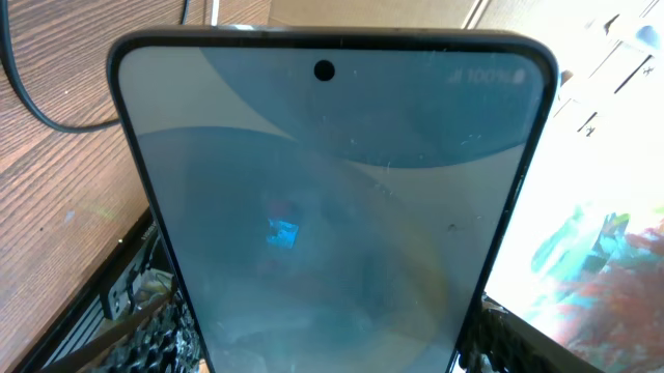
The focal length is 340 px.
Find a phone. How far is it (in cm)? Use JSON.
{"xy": [333, 143], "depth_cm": 6.3}
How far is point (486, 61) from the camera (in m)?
0.054
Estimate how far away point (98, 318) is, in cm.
38.0
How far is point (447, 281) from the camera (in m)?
0.077
